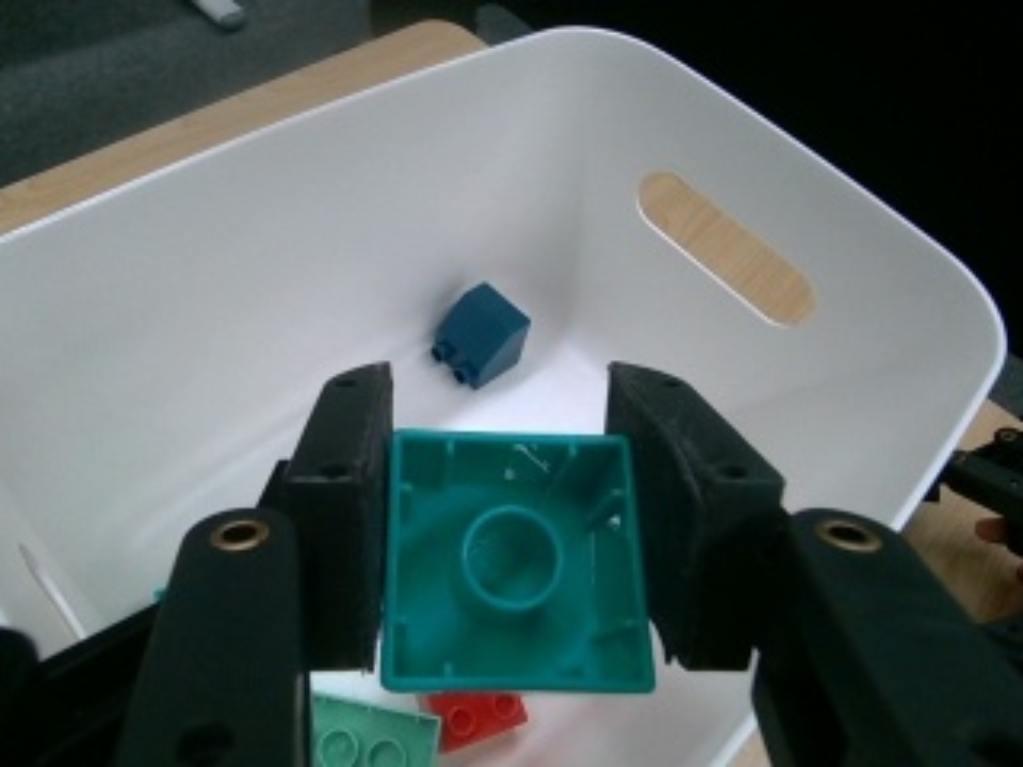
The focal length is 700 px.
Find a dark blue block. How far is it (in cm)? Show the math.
Pixel: (481, 337)
Edges: (449, 368), (513, 305)
Size in pixels = √((513 − 449)² + (368 − 305)²) = 90 px
Physical size ≈ 4.2 cm
Distance = focal length × physical size / size in pixels = 700 × 4.2 / 90 = 32.7 cm
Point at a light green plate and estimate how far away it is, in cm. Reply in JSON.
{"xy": [375, 730], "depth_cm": 22.8}
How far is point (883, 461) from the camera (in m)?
0.204
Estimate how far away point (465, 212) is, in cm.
29.0
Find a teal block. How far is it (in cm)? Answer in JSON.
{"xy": [513, 560], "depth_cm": 8.8}
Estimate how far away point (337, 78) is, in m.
0.454
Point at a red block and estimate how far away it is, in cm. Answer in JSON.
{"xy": [481, 714], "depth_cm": 24.0}
